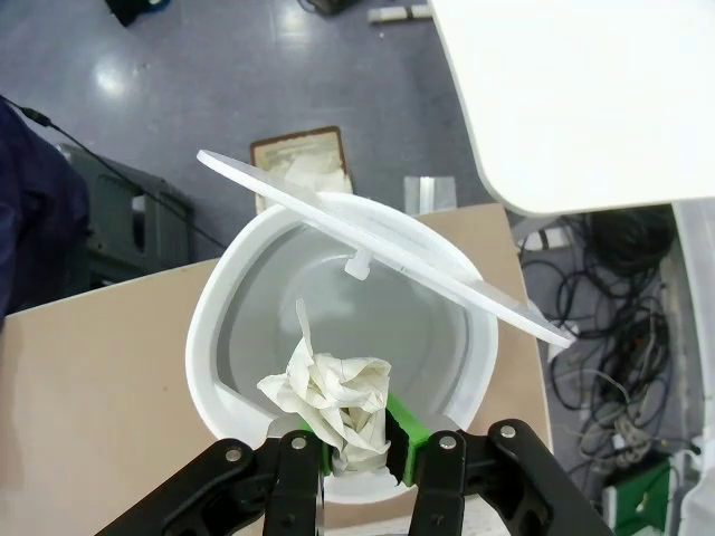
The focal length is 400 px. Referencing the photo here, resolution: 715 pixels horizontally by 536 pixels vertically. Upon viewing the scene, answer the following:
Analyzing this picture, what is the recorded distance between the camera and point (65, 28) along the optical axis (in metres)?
1.377

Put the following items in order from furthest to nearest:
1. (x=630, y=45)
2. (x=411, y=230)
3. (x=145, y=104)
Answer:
(x=145, y=104)
(x=630, y=45)
(x=411, y=230)

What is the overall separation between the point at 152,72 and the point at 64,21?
2.935 feet

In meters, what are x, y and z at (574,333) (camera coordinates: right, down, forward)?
(0.666, 0.167, 1.117)

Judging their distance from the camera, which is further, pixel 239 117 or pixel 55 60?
pixel 55 60

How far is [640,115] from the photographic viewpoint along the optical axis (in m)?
0.317

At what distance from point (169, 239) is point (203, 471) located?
41.49 inches

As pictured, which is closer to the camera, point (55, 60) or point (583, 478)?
point (583, 478)

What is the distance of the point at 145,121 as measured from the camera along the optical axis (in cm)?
128.3

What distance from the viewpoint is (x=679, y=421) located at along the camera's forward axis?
1057 mm

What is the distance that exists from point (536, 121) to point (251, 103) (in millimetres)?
1174

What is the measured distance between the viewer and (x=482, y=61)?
327mm

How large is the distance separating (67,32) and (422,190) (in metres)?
1.914

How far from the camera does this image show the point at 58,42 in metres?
1.368

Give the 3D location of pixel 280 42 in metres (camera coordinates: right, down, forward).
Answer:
(-0.277, -0.856, 1.284)

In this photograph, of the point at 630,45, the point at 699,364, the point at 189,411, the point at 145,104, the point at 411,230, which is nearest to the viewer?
the point at 411,230

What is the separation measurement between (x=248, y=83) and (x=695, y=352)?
6.011ft

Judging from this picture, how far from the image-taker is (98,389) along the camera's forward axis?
1.003 ft

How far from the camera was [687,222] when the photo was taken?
3.350 ft

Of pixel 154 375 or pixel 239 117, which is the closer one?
pixel 154 375

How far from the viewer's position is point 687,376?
3.512 ft

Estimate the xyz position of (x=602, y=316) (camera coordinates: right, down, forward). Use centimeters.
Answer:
(77.4, 11.9, 111.7)

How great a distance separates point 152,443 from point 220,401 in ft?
0.628
